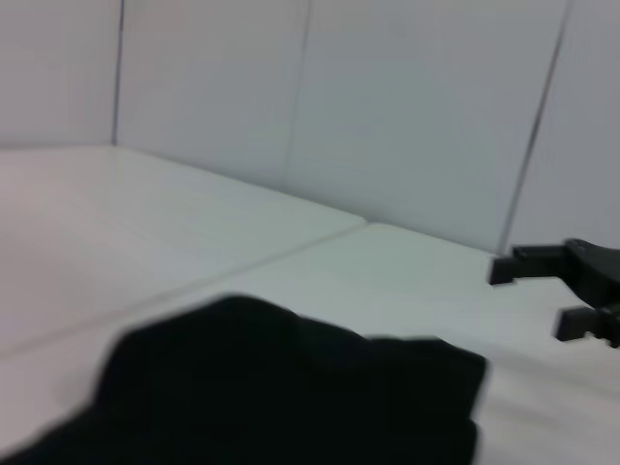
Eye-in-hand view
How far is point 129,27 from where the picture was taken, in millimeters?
Close to 1036 millimeters.

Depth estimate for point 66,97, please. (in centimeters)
97.8 centimeters, roughly.

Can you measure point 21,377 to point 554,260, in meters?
Estimated: 0.378 meters.

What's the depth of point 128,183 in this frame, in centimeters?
Somewhere near 86.9 centimeters.

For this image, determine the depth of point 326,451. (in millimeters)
The depth is 337 millimeters.

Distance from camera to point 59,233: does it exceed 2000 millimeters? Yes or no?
no

